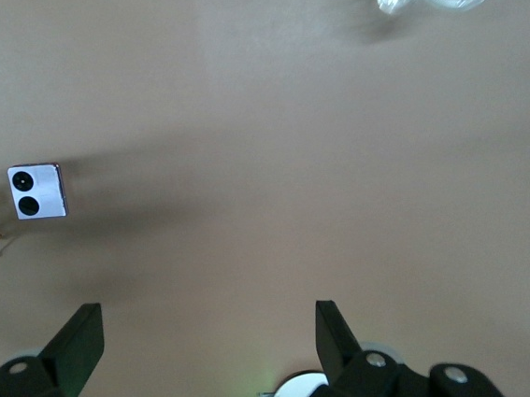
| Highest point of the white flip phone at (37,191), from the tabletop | 0.7 inches |
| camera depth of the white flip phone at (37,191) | 21.7 inches |
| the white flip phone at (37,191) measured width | 3.0 inches |
